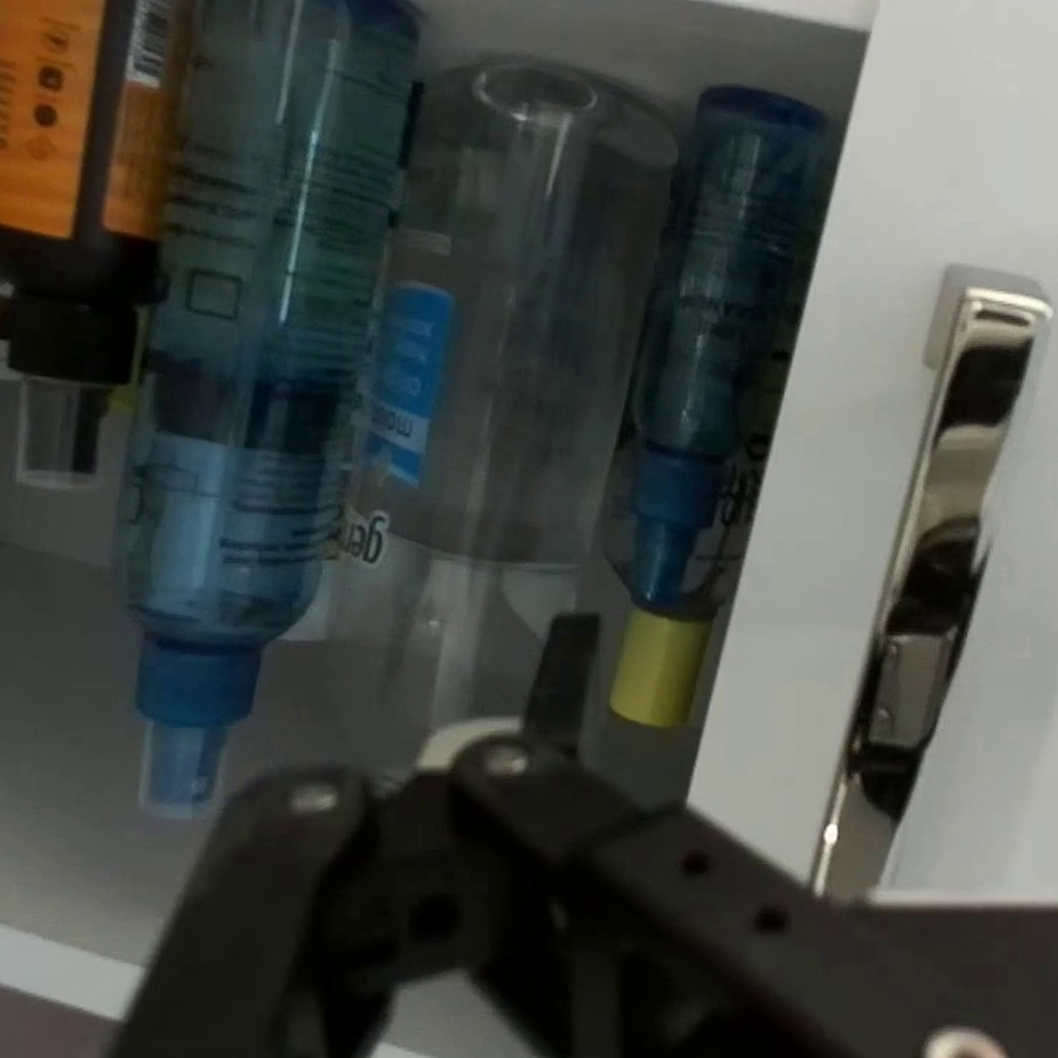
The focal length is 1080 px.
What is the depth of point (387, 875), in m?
0.110
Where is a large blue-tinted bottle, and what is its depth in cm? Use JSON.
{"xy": [282, 178], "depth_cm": 23.6}
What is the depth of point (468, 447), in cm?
27.8
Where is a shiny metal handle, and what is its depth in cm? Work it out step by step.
Location: (994, 310)
Edge pixels: (887, 577), (974, 600)
Apparent span = √((974 − 887)² + (600 − 577)²) = 90 px
Actual span ≈ 1.3 cm
Distance = focal length × actual span / apparent span = 1080 × 1.3 / 90 = 15.6 cm
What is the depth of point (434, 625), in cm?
28.5
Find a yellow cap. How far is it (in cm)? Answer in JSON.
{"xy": [660, 659], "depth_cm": 31.5}
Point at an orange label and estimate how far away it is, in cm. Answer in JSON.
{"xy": [27, 159], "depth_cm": 22.9}
